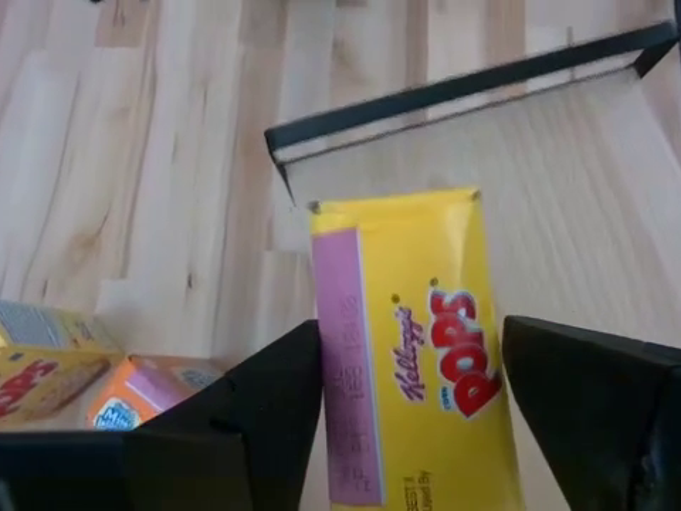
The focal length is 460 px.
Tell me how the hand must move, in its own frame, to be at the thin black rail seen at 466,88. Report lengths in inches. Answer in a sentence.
To land the fingertips on the thin black rail seen at 466,88, translate the gripper 1.3 in to the right, 2.3 in up and 5.2 in forward.

